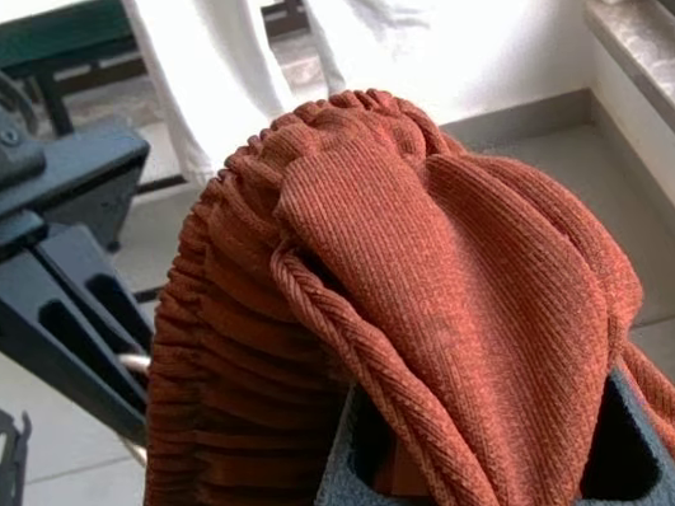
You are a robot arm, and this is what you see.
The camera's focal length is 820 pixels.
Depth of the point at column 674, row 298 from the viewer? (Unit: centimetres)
117.8 centimetres
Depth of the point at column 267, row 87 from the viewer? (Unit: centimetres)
95.6 centimetres
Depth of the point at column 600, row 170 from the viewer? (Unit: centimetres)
144.9 centimetres
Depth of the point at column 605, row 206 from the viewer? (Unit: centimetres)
138.4 centimetres
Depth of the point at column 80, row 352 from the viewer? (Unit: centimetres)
26.0 centimetres
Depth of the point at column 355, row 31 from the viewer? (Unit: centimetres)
96.0 centimetres
